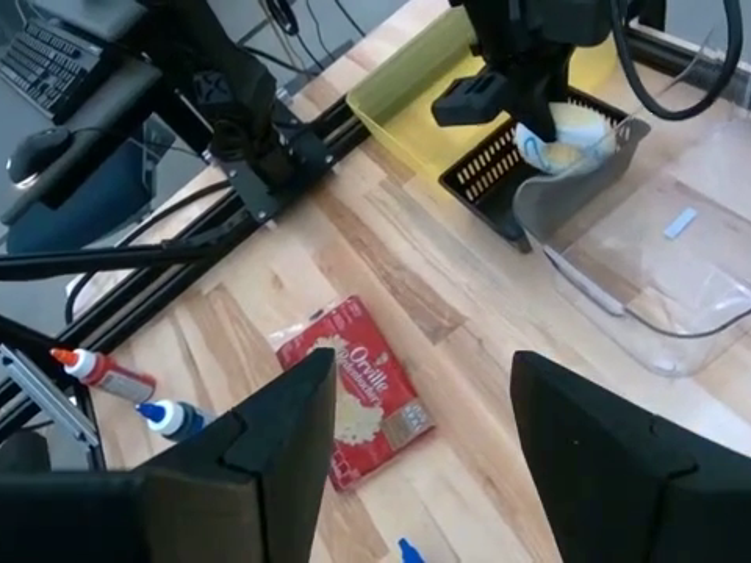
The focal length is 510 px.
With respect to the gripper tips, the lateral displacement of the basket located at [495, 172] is 11 cm to the right.
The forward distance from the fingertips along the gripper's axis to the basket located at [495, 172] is 43 cm.
